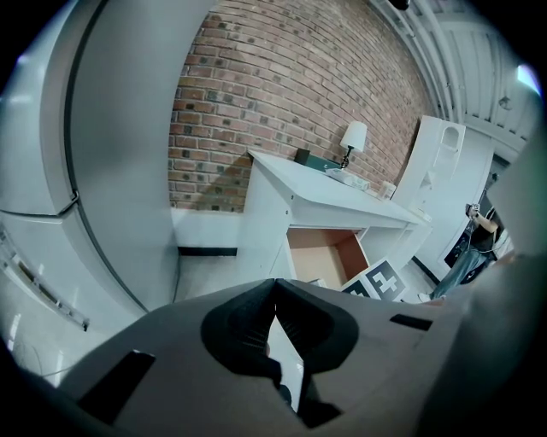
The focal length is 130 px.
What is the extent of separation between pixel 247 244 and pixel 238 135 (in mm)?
572

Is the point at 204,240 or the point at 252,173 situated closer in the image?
the point at 252,173

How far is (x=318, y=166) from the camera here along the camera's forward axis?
2.234 feet

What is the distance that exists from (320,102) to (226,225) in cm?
100.4

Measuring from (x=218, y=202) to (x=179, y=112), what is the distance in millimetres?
553

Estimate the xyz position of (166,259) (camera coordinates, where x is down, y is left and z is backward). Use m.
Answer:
(0.225, 0.585, -0.552)

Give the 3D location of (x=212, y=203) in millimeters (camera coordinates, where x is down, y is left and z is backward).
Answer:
(-86, 399, -767)

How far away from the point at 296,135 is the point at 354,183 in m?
0.473

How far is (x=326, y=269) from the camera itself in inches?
16.83

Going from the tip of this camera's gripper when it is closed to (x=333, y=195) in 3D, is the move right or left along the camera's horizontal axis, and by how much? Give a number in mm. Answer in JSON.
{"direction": "right", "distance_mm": 93}

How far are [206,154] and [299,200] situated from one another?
0.632 m

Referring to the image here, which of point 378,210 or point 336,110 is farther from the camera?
point 336,110

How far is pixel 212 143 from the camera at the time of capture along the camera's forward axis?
1.914 ft

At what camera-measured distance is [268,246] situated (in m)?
0.357

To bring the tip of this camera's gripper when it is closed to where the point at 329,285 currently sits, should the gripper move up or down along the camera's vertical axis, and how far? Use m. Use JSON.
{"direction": "down", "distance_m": 0.184}

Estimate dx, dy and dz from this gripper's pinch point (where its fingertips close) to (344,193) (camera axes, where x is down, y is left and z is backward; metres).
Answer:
(-0.107, -0.146, -0.160)

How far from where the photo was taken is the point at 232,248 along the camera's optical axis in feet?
3.117

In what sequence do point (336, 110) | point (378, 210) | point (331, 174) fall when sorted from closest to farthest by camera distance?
point (378, 210) → point (331, 174) → point (336, 110)

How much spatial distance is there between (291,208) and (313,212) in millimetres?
45

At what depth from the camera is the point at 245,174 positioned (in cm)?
73.8

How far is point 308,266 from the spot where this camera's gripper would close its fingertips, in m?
0.344

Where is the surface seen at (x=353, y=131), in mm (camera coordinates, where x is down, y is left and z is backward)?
(-559, -508, -679)

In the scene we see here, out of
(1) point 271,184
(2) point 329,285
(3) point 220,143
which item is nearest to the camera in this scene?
(1) point 271,184

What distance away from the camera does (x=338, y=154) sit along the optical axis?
86.1 cm

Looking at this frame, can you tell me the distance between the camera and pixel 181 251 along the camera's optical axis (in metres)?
0.807

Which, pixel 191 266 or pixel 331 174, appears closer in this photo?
pixel 331 174

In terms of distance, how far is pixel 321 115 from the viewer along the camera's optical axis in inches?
26.19
